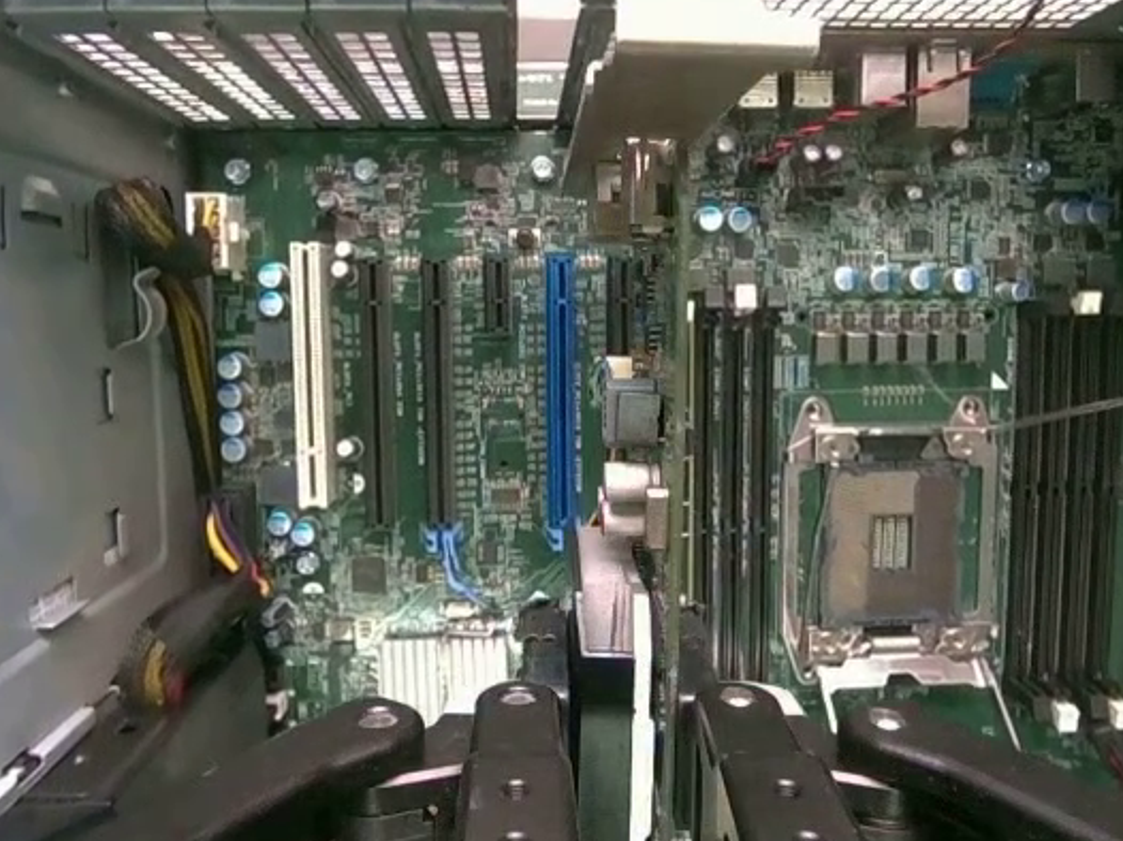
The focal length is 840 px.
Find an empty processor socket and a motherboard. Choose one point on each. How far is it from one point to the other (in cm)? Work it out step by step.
Empty processor socket: pixel (884, 538), depth ~ 29.5 cm
Motherboard: pixel (477, 229), depth ~ 28.1 cm
Difference across the image ~ 17.7 cm
Depth difference = 29.5 - 28.1 = 1.4 cm
Straight-line distance = sqrt(difference across the image**2 + depth difference**2) = sqrt(17.7**2 + 1.4**2) = 17.8 cm
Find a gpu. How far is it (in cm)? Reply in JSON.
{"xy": [605, 664], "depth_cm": 12.4}
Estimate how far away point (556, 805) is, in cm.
8.2
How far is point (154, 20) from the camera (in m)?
0.172
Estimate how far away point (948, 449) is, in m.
0.289
